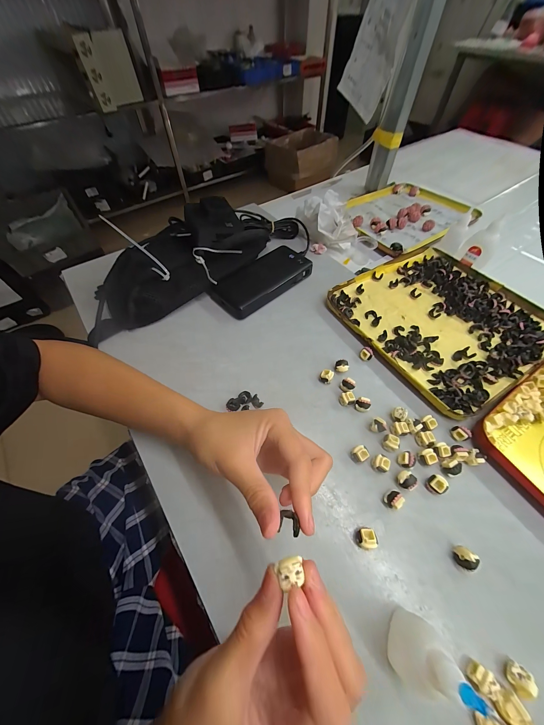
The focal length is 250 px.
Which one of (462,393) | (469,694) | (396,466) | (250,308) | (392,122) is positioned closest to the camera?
(469,694)

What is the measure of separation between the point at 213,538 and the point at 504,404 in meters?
0.336

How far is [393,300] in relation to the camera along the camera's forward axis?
0.392 meters

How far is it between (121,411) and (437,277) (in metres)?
0.481

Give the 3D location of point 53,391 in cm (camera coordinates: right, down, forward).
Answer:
(-23.4, 3.1, 27.1)

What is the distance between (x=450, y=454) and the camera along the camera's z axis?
0.257m

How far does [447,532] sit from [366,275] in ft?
1.135

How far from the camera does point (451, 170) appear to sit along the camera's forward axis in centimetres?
65.6

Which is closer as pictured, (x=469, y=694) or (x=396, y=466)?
(x=469, y=694)

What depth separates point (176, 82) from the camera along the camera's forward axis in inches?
66.77

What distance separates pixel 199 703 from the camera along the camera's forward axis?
4.89 inches

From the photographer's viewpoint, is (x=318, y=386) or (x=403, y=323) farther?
(x=403, y=323)

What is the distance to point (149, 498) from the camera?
424 mm

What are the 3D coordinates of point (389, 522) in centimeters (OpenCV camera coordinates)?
(10.9, 14.8, 23.4)

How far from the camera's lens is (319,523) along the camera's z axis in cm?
23.4

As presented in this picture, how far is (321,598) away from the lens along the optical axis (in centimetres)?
13.1

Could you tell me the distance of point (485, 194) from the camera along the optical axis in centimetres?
60.8

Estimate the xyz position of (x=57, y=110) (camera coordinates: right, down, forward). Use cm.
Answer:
(-148.2, -173.8, 174.6)

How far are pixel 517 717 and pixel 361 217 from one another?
0.618 m

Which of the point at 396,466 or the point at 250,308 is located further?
the point at 250,308

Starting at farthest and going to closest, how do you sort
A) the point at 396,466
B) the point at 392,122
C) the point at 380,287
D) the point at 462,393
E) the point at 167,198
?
the point at 167,198 > the point at 392,122 > the point at 380,287 > the point at 462,393 > the point at 396,466

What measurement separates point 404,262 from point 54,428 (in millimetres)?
728

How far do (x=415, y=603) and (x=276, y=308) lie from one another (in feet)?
1.151
